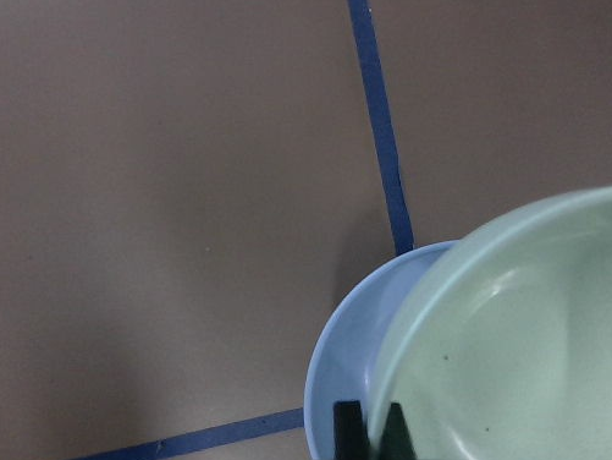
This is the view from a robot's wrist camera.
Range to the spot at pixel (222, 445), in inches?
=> 11.5
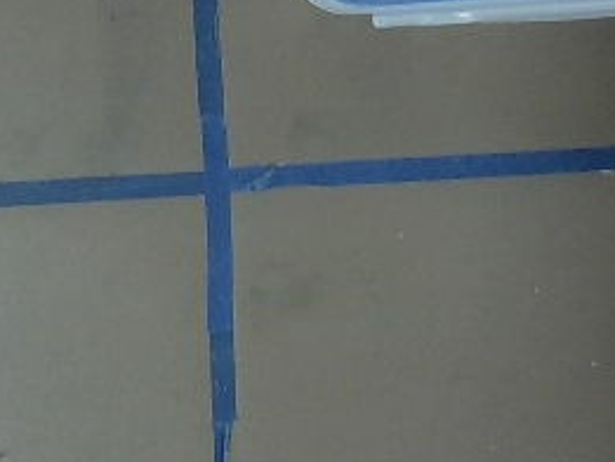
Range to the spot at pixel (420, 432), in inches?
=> 18.8
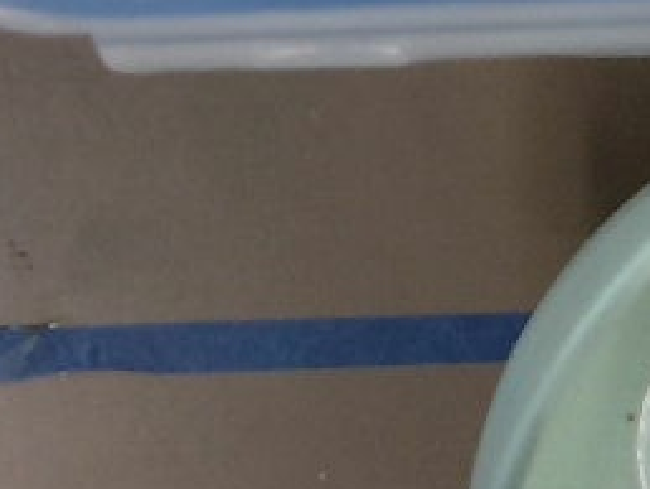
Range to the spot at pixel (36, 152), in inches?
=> 8.2
